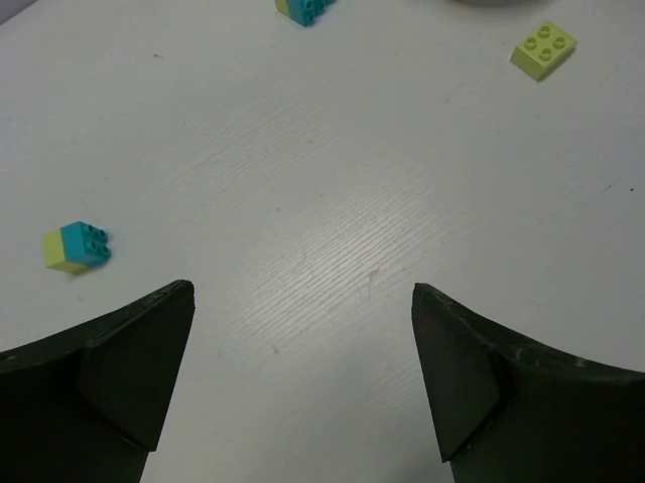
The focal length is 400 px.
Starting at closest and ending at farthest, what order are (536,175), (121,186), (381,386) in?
(381,386)
(536,175)
(121,186)

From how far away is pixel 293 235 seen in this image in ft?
1.138

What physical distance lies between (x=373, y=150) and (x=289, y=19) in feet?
0.568

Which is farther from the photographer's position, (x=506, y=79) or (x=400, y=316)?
(x=506, y=79)

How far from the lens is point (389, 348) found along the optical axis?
31.3cm

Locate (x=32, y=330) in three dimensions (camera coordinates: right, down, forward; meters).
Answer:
(-0.262, 0.079, 0.363)

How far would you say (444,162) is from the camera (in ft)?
1.123

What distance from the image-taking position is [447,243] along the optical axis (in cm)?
32.6

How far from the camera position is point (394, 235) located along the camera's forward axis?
33.4 cm

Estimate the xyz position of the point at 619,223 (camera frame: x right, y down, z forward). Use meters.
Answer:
(0.240, -0.017, 0.309)

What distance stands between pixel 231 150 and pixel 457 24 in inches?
9.68

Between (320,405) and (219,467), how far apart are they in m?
0.095

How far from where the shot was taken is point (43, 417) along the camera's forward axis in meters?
0.069

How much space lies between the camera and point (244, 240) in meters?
0.353

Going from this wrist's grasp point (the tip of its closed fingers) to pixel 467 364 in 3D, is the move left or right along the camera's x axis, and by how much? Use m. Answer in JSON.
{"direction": "right", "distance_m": 0.042}

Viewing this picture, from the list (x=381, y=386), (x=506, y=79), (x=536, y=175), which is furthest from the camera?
(x=506, y=79)

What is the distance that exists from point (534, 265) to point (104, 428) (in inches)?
12.41

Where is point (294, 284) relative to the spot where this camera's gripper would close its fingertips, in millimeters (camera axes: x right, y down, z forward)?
(-12, 16, 187)

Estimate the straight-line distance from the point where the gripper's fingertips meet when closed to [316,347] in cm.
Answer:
18.5

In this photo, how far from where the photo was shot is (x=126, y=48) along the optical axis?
1.398ft

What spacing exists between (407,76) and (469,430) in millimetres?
344

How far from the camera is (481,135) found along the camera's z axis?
0.343 meters

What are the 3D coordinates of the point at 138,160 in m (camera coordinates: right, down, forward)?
(-0.174, -0.084, 0.389)

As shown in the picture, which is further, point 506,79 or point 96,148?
point 96,148

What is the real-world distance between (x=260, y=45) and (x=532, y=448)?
0.420 m

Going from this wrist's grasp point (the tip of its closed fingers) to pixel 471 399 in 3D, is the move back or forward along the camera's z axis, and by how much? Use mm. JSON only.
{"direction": "back", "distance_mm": 58}

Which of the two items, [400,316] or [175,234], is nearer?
[400,316]
